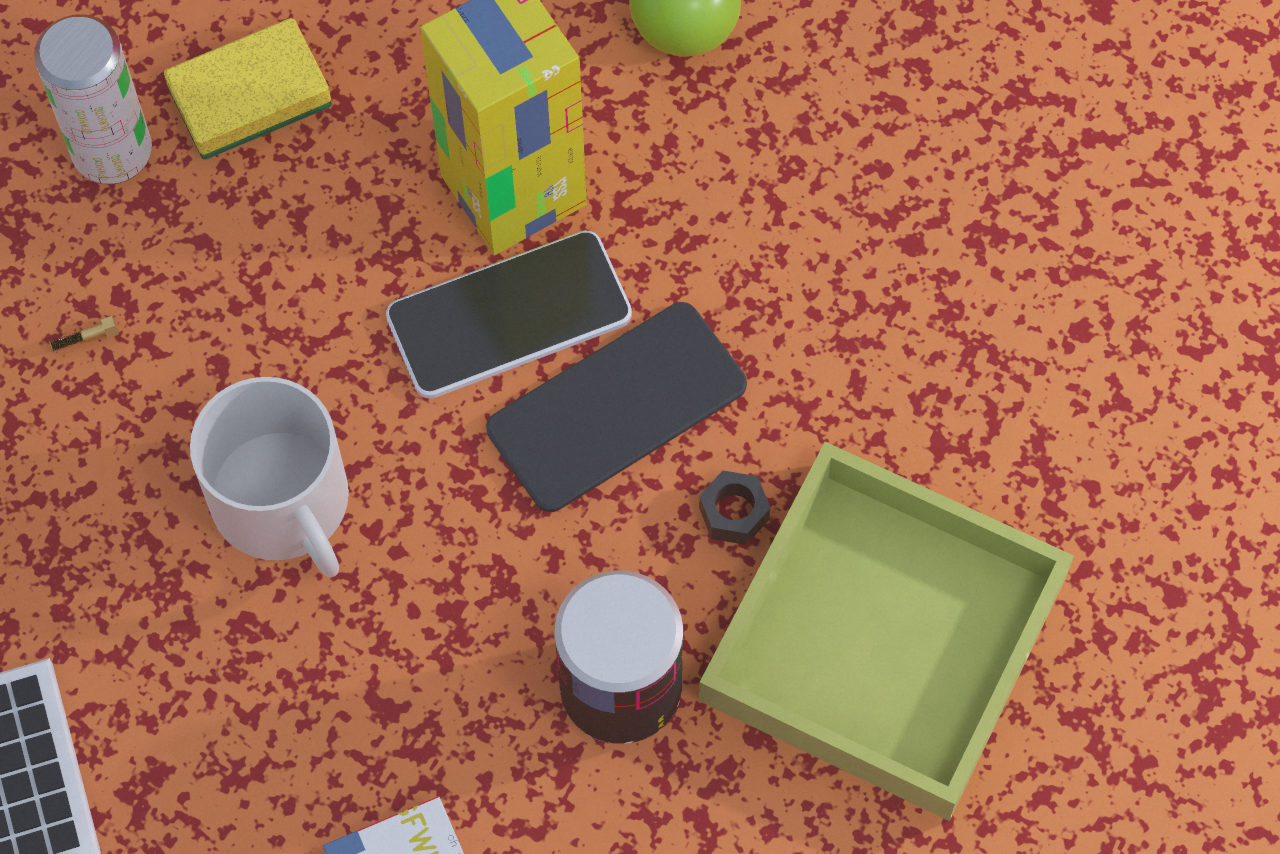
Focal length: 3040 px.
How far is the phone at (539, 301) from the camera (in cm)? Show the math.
True size: about 14.7 cm
Endpoints: (401, 354), (615, 273)
Size in the image = sqrt((615 - 401)^2 + (354 - 273)^2) = 229 px
Distance = focal length * true size / size in the image = 3040 * 14.7 / 229 = 195.1 cm
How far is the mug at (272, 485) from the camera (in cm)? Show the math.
True size: about 11.5 cm
Endpoints: (246, 380), (291, 558)
Size in the image = sqrt((291 - 246)^2 + (558 - 380)^2) = 184 px
Distance = focal length * true size / size in the image = 3040 * 11.5 / 184 = 190.0 cm
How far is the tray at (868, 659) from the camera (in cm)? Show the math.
True size: about 17.9 cm
Endpoints: (821, 758), (946, 497)
Size in the image = sqrt((946 - 821)^2 + (758 - 497)^2) = 289 px
Distance = focal length * true size / size in the image = 3040 * 17.9 / 289 = 188.3 cm
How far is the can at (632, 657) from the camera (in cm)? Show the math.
True size: about 7.2 cm
Endpoints: (557, 657), (682, 657)
Size in the image = 682 - 557 = 125 px
Distance = focal length * true size / size in the image = 3040 * 7.2 / 125 = 175.1 cm
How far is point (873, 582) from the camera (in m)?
1.87
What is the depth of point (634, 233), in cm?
196.6
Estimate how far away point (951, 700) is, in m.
1.84
